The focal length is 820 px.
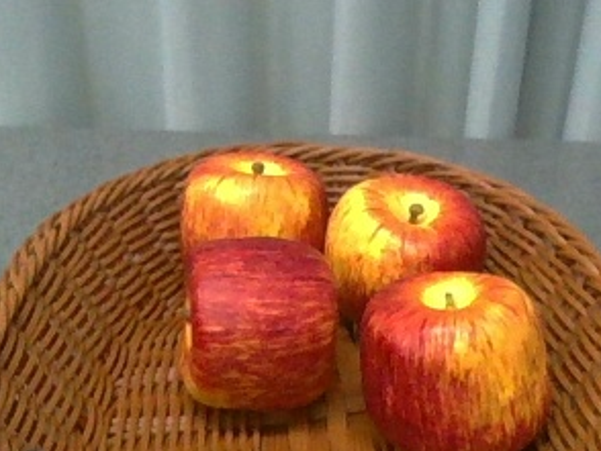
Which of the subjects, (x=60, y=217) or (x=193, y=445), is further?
(x=60, y=217)

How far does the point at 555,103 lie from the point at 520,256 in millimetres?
350

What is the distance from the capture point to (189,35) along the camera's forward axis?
0.638 m

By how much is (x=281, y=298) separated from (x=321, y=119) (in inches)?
16.10

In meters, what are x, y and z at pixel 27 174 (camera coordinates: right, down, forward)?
(-0.193, -0.036, 0.582)

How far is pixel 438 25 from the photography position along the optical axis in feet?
2.175

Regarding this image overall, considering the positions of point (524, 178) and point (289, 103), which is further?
point (289, 103)

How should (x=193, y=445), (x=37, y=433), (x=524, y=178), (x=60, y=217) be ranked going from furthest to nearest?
(x=524, y=178), (x=60, y=217), (x=193, y=445), (x=37, y=433)

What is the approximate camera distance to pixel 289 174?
0.372 meters

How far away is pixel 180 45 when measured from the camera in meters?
0.640

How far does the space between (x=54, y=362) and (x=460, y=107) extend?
456 millimetres

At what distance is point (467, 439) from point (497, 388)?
0.067 ft

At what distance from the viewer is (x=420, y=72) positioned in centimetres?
68.2

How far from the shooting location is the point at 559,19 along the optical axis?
25.76 inches

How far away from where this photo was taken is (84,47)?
678mm

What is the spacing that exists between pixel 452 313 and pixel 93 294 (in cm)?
16.3

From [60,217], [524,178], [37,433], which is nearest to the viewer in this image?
[37,433]

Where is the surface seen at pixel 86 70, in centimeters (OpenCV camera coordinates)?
(-17.6, -12.7, 68.6)

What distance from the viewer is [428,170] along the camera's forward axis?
16.32 inches

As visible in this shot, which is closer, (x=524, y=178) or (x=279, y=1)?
(x=524, y=178)

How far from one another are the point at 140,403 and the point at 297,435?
0.067 metres

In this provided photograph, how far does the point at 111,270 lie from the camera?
37.3 centimetres

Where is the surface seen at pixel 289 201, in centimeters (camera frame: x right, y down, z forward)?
(-0.5, -1.0, 35.8)
